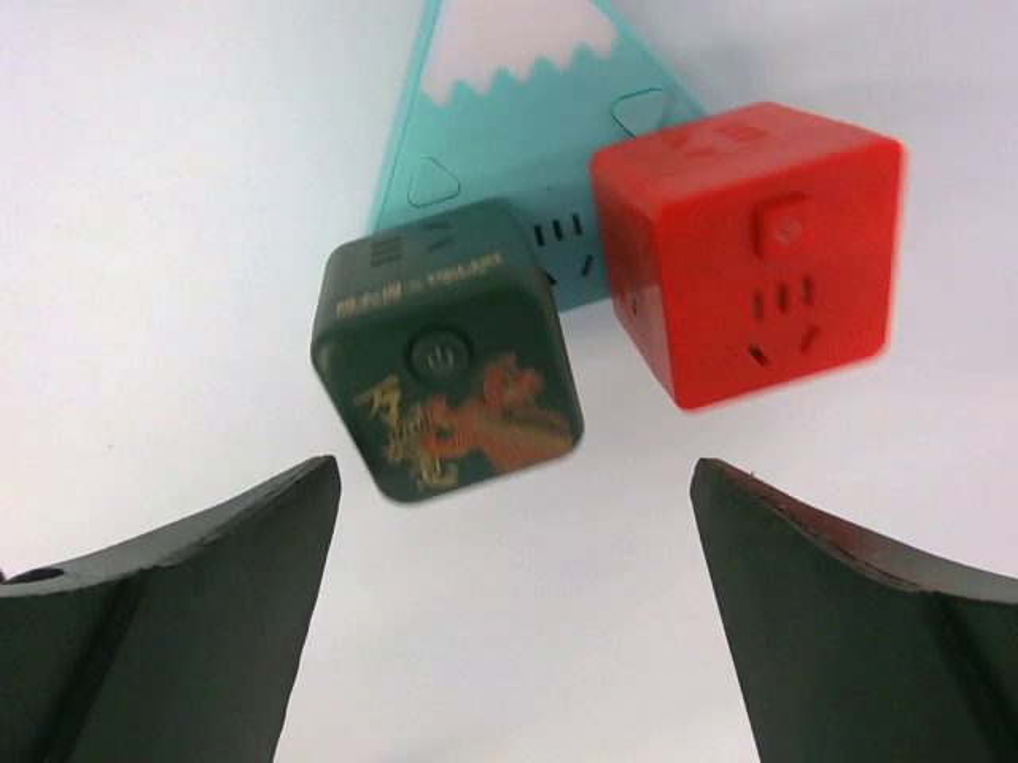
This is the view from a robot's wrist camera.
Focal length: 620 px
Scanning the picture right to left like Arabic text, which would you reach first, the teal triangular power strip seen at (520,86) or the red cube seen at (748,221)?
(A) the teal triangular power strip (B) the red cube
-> (B)
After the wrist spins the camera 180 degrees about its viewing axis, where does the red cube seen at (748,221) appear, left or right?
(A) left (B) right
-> (A)
